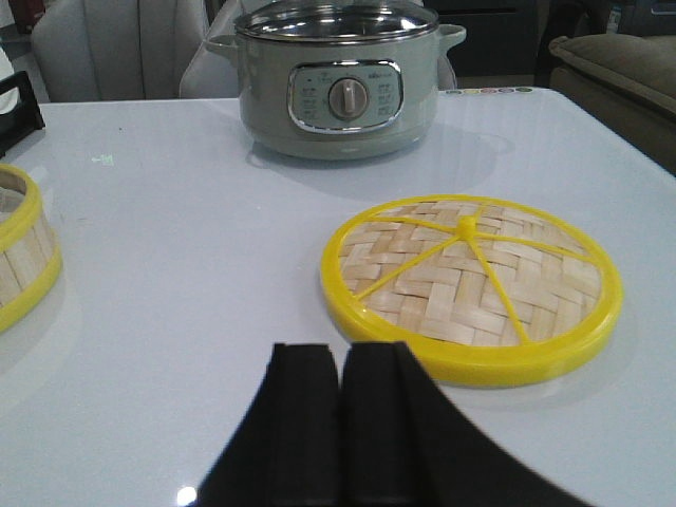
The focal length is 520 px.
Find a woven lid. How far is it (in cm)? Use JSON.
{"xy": [475, 285], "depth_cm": 35.0}
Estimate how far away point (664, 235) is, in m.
0.462
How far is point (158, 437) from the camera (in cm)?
29.3
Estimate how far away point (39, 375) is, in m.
0.335
